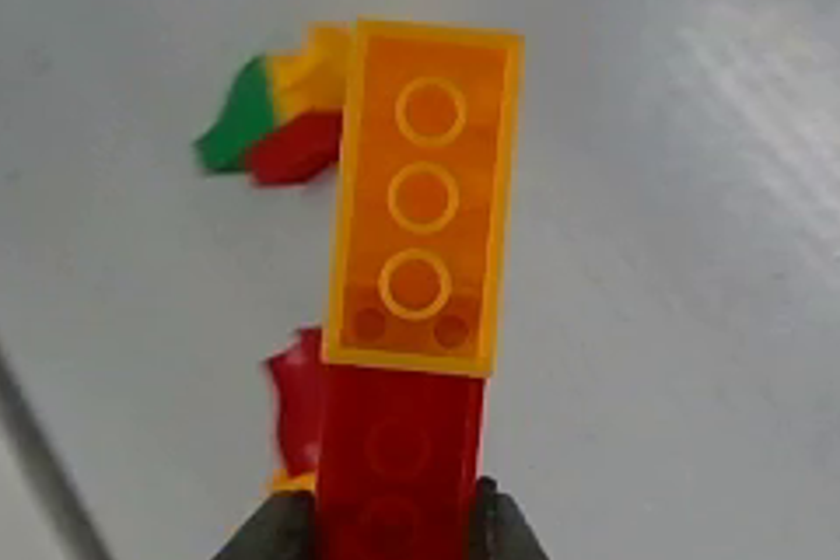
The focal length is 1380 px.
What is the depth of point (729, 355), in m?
0.281
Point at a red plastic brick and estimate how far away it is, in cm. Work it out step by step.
Pixel: (400, 435)
Edges: (319, 480), (469, 495)
Size in pixels = √((469 − 319)² + (495 − 480)²) = 151 px
Actual size ≈ 1.5 cm
Distance = focal length × actual size / size in pixels = 1380 × 1.5 / 151 = 13.7 cm
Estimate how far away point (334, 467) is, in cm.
13.6
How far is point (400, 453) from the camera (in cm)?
13.5
